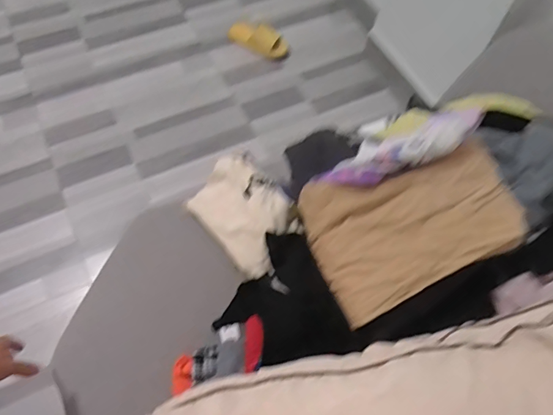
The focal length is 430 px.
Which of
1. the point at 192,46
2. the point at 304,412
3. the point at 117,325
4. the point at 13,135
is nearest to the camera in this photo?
the point at 304,412

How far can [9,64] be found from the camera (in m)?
1.488

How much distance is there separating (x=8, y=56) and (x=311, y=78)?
1133 mm

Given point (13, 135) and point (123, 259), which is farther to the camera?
point (13, 135)

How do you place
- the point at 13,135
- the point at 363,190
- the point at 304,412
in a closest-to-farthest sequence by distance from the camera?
1. the point at 304,412
2. the point at 363,190
3. the point at 13,135

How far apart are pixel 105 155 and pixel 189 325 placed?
78.4 cm

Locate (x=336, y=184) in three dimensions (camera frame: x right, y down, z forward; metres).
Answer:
(0.075, -0.029, 0.539)

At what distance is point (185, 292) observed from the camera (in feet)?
2.378

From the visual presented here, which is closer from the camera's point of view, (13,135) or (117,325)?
(117,325)

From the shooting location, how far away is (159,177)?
4.154ft

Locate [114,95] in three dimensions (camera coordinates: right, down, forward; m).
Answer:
(-0.532, -0.369, 1.406)

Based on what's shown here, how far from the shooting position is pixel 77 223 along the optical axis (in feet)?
3.915

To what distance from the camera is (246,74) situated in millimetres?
1533

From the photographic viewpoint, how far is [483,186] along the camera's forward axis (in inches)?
22.09

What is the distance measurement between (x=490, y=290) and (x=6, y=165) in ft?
4.443

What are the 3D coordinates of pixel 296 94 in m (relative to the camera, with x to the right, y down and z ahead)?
(0.069, -0.390, 1.476)

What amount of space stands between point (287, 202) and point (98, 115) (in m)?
0.905

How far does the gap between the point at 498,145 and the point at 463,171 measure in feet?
0.550

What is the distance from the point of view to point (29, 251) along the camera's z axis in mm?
1160

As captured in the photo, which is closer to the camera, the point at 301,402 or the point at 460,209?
the point at 301,402

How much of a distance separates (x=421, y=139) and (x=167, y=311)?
1.578 ft

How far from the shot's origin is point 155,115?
4.552ft

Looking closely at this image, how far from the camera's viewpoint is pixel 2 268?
114.8cm
